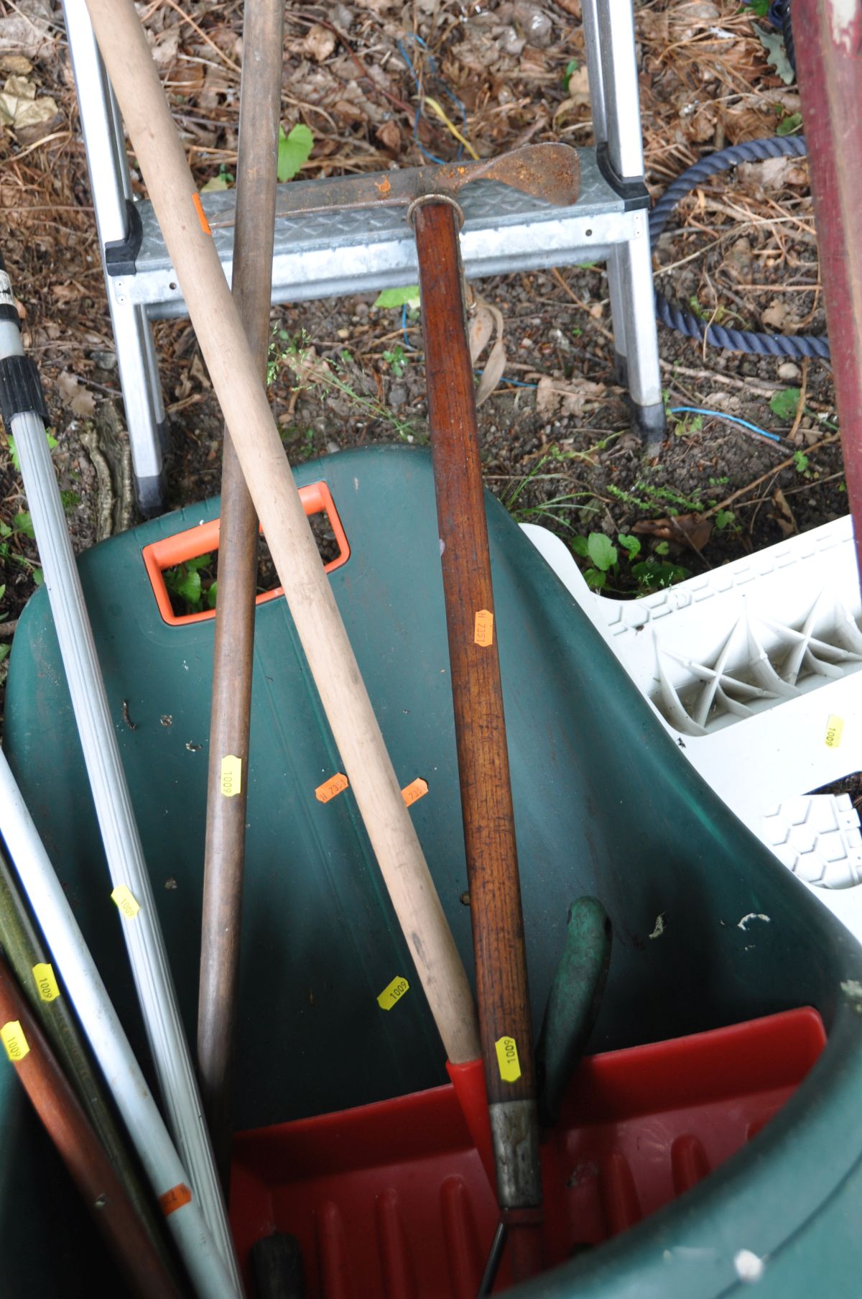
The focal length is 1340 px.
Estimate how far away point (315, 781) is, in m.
0.98
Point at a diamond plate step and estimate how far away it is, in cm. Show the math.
Pixel: (394, 243)
Opposite edges: (109, 282), (643, 216)
Apparent size = √((643 − 109)² + (282 − 216)²) = 538 px
True size ≈ 44.8 cm
Distance = focal length × true size / apparent size = 1340 × 44.8 / 538 = 111.6 cm
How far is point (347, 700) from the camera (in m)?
0.82
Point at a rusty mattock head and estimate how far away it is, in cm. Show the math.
Pixel: (442, 181)
Opposite edges: (210, 222), (579, 168)
Apparent size = √((579 − 210)² + (222 − 168)²) = 373 px
True size ≈ 29.9 cm
Distance = focal length × true size / apparent size = 1340 × 29.9 / 373 = 107.4 cm
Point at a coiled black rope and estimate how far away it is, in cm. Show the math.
Pixel: (688, 317)
Opposite edges: (720, 151), (740, 351)
Apparent size = √((740 − 720)² + (351 − 151)²) = 201 px
True size ≈ 20.3 cm
Distance = focal length × true size / apparent size = 1340 × 20.3 / 201 = 135.3 cm
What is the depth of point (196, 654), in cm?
98.7
